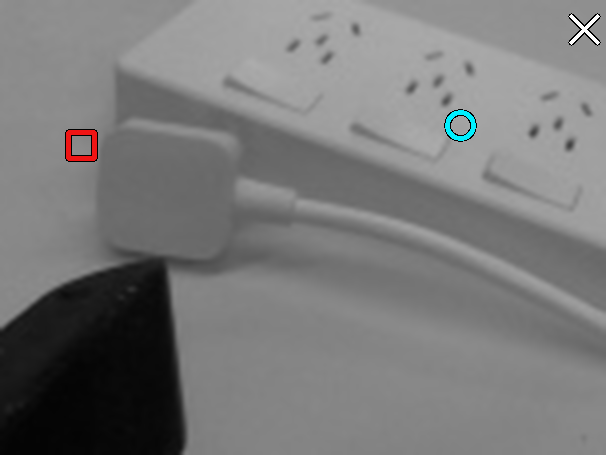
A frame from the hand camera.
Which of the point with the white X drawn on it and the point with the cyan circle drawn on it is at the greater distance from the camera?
The point with the white X drawn on it.
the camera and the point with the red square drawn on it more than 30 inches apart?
No.
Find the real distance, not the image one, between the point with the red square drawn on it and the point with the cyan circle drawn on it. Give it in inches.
4.8 inches.
